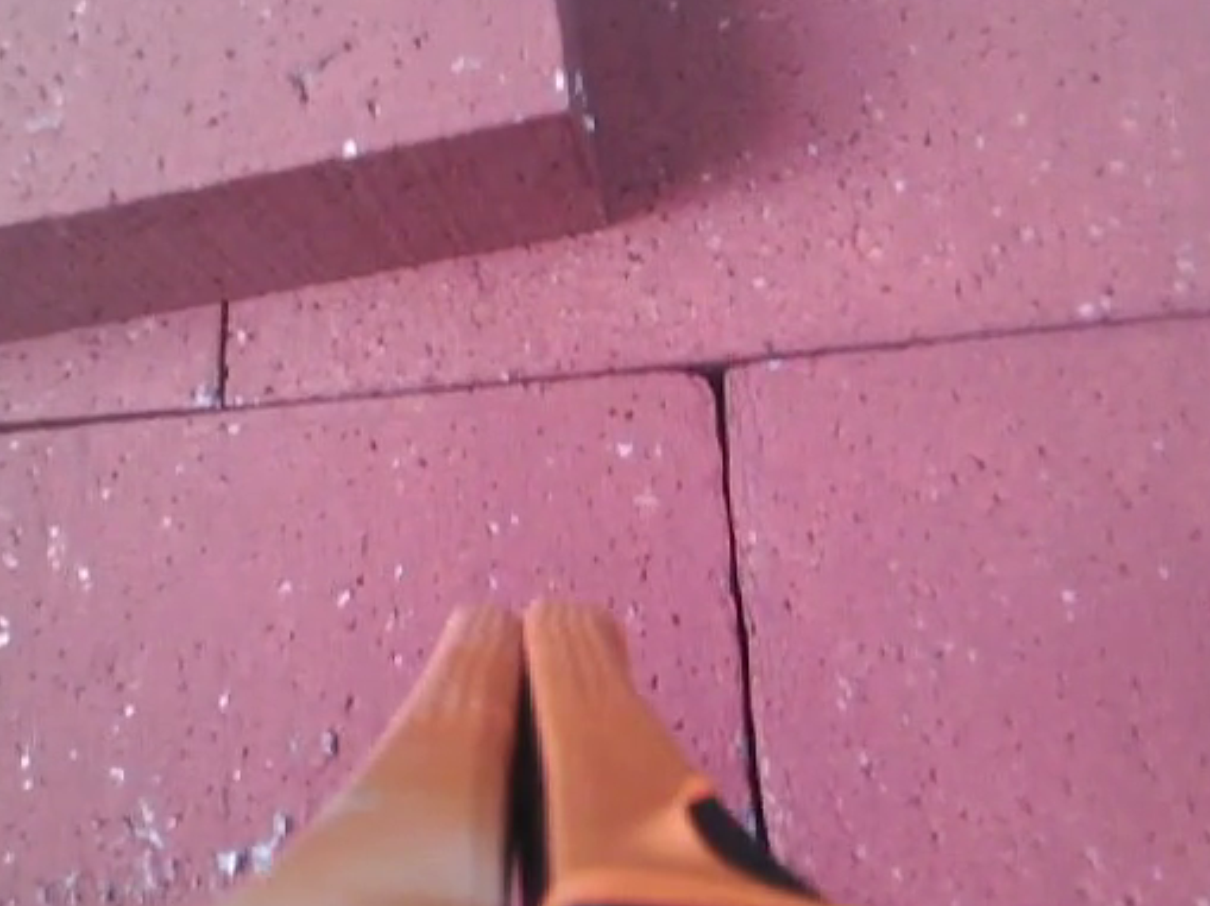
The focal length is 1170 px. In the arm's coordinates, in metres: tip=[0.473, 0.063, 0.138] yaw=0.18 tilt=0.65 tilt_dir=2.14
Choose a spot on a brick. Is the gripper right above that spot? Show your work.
Brick: at (1021, 548)
Spot straight below the gripper: (676, 677)
Error right in the picture ≈ 0.064 m
Error up in the picture ≈ 0.025 m
Picture right, in the arm's axes = (cos(yaw), sin(yaw)) = (cos(0.18), sin(0.18)) = (0.984, 0.179)
Picture up, in the arm's axes = (-sin(yaw), cos(yaw)) = (-0.179, 0.984)
Move = error right · picture right + error up · picture up = 0.064 · (0.984, 0.179) + 0.025 · (-0.179, 0.984) = (0.059, 0.036) m
Target = tip + move = (0.473, 0.063) + (0.059, 0.036) = (0.532, 0.099) m
Length of the move = √(0.059² + 0.036²) = 0.069 m
Lined up (within 0.02 m)? 0.069 ≥ 0.02, so no
